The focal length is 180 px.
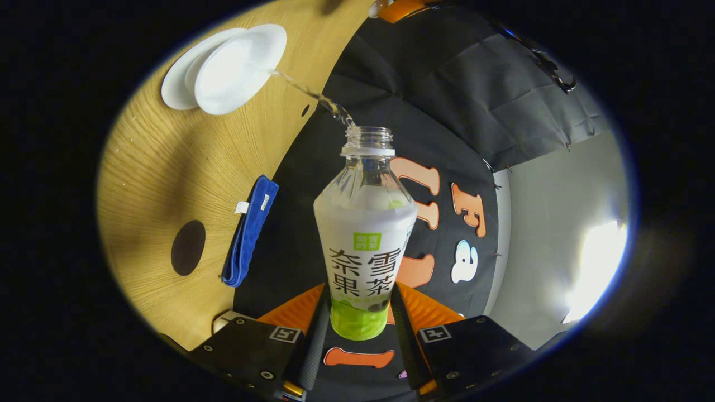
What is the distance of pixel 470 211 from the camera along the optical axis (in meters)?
0.87

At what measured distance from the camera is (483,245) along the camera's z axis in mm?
890

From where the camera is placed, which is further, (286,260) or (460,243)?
(460,243)

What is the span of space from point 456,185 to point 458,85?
61.6 cm

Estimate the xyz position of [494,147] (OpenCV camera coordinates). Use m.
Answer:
(0.967, -0.471, 0.950)

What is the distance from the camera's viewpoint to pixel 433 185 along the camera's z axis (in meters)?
0.75

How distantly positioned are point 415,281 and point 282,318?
617mm

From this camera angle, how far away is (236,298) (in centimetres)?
39.6

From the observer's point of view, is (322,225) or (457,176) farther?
(457,176)

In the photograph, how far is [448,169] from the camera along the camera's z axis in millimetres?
836

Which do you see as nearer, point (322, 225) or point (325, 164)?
point (322, 225)

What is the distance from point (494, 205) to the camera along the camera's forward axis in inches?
42.21

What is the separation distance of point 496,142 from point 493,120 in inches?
8.93

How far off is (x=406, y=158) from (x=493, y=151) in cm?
86.4

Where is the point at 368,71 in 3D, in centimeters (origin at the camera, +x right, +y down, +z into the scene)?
(4.2, -68.9, 59.6)

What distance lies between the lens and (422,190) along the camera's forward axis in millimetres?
713

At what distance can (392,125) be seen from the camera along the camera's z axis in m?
0.71
